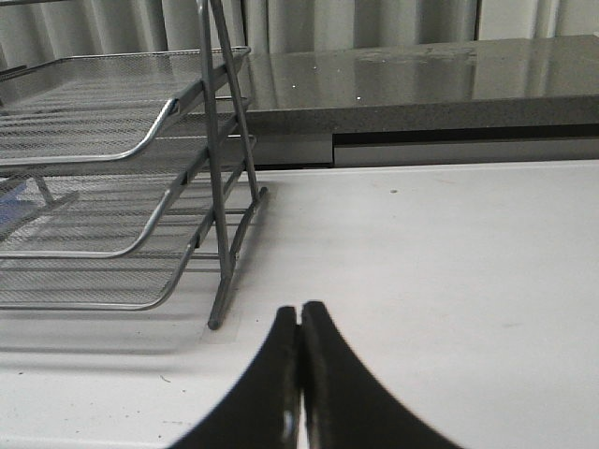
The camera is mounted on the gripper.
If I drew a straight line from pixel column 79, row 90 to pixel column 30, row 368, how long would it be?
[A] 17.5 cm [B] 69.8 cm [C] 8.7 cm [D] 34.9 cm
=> [D] 34.9 cm
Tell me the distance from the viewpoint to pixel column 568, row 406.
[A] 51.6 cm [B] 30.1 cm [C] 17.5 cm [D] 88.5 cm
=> [B] 30.1 cm
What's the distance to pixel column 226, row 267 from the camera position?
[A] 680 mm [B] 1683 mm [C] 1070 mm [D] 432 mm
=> [D] 432 mm
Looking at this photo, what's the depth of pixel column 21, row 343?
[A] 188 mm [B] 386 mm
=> [B] 386 mm
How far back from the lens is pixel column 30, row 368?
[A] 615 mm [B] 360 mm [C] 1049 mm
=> [B] 360 mm
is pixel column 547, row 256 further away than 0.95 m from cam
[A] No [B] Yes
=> [A] No
